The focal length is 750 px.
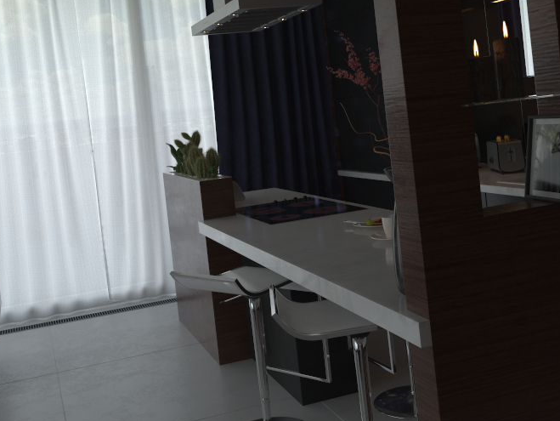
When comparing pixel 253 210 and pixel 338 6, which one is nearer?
pixel 253 210

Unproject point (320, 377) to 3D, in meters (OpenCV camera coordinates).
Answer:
(0.16, 0.67, 3.14)

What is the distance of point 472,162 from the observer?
1816 mm

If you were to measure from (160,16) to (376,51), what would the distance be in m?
1.66

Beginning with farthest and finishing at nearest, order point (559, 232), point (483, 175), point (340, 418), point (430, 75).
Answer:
point (483, 175)
point (340, 418)
point (559, 232)
point (430, 75)

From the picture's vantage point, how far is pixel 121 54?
5.41 meters

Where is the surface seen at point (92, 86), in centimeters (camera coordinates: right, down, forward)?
(-136, -90, 536)

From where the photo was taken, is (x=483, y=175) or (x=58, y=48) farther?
(x=58, y=48)

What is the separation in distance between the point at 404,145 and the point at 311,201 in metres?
2.41

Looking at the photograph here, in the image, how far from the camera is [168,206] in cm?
482

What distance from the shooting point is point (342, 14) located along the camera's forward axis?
5.48 metres

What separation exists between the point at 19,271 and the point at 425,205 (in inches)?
164

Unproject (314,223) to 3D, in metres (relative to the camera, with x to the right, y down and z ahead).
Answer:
(0.16, 0.05, 3.43)

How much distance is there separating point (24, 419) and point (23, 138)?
2276 millimetres

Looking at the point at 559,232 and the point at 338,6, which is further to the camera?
the point at 338,6

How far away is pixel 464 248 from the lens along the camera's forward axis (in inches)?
71.9

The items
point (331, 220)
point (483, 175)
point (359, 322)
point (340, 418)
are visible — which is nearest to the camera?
point (359, 322)

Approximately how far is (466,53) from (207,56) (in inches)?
157

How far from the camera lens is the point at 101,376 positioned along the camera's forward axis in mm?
4064

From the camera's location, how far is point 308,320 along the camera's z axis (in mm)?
2381

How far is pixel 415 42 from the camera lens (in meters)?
1.74

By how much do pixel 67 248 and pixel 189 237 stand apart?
1.52 meters

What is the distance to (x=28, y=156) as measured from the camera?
206 inches
